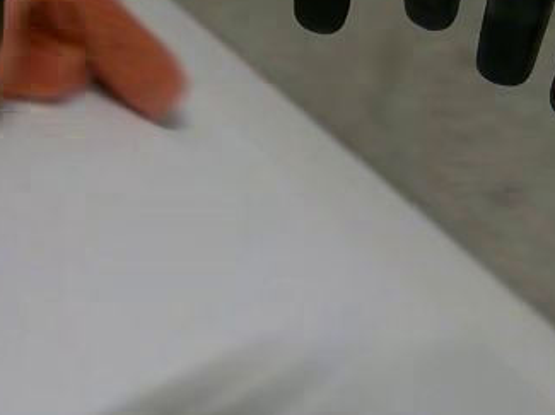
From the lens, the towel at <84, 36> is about 44.4 centimeters away.
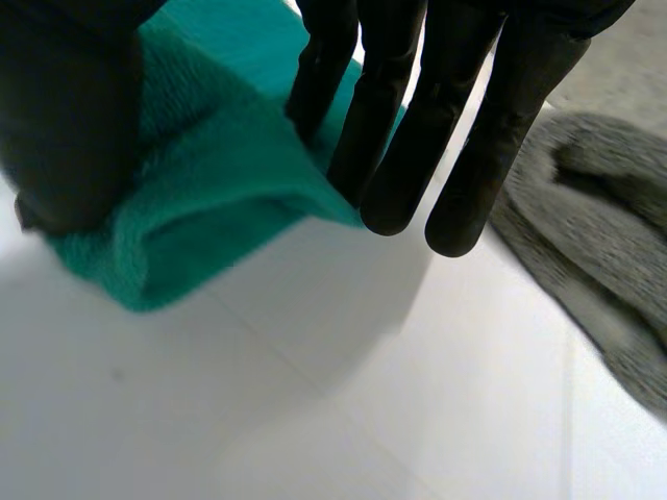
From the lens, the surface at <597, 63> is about 48.3 centimeters away.
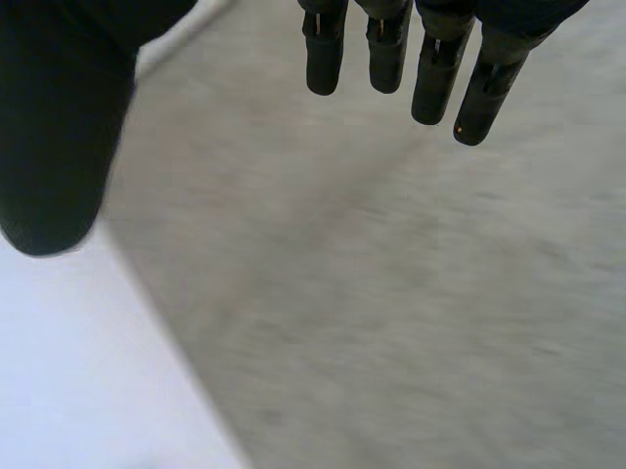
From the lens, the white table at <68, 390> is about 39.4 centimeters away.
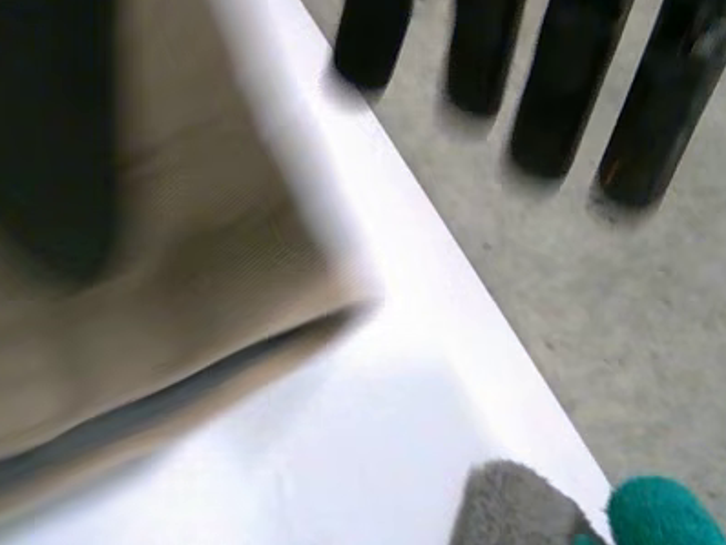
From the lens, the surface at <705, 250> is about 52.3 centimeters away.
